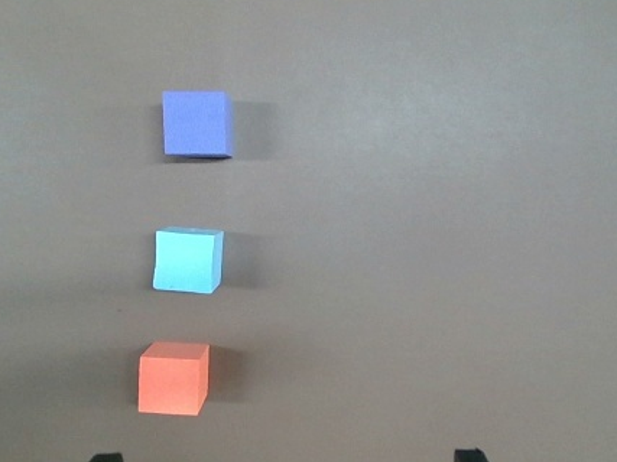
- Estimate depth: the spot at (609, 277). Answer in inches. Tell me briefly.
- About 24.7 inches from the camera.
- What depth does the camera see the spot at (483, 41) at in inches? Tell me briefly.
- 23.8 inches or so.
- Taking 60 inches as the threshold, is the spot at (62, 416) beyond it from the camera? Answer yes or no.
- no
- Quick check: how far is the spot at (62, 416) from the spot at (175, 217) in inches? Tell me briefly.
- My estimate is 10.6 inches.
